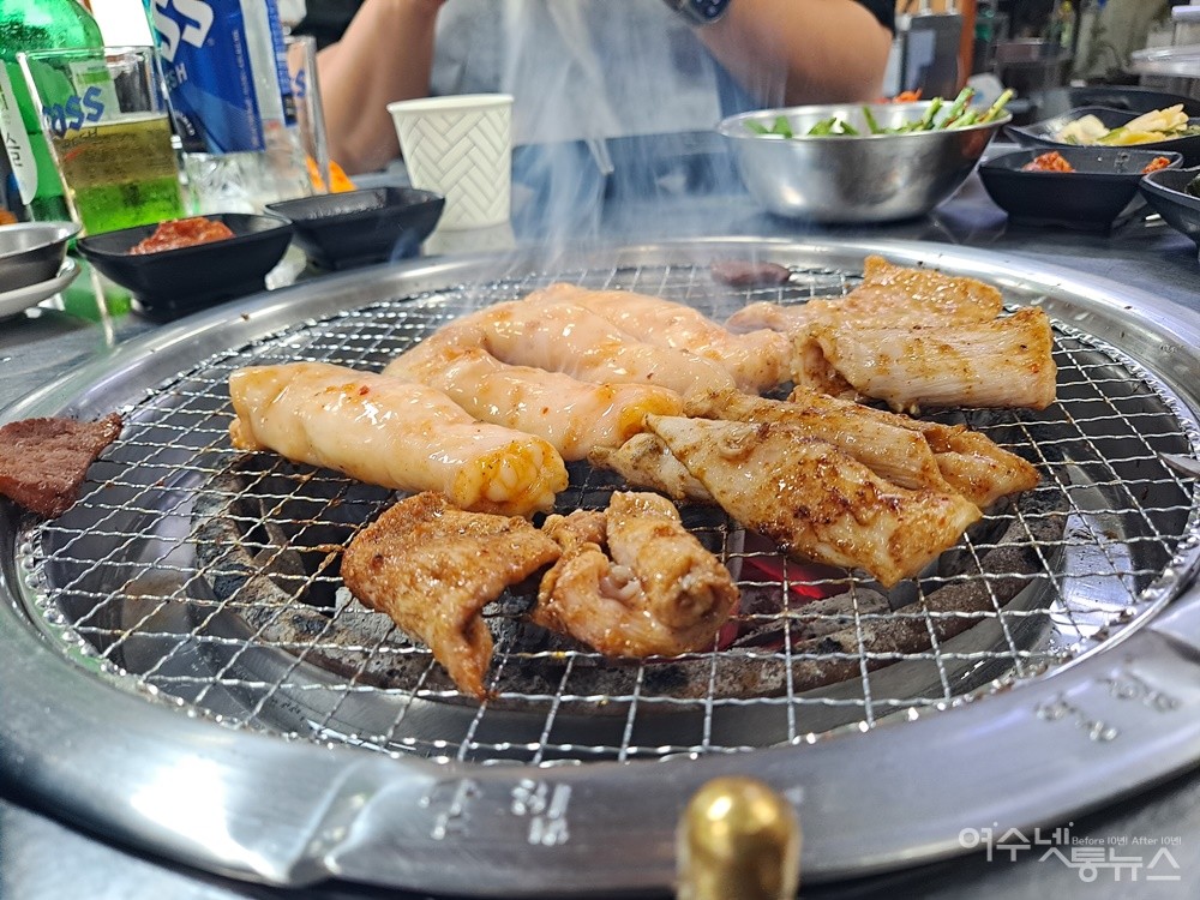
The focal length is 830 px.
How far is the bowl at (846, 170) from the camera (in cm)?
48.1
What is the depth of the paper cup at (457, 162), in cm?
50.3
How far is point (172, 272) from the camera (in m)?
0.381
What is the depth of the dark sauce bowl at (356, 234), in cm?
44.3
